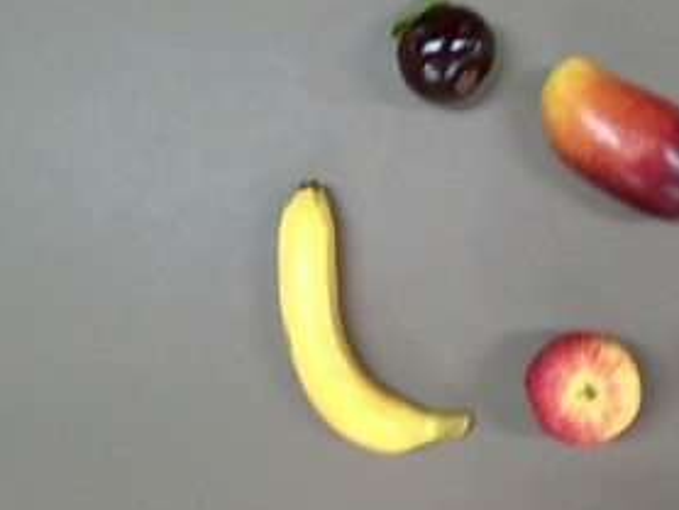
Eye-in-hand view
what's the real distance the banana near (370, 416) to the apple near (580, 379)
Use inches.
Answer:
5.5 inches.
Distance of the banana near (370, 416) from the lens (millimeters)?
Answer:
614 millimeters.
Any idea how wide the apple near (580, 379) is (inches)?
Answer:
2.8 inches.
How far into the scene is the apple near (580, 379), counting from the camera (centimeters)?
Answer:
57.6 centimeters.
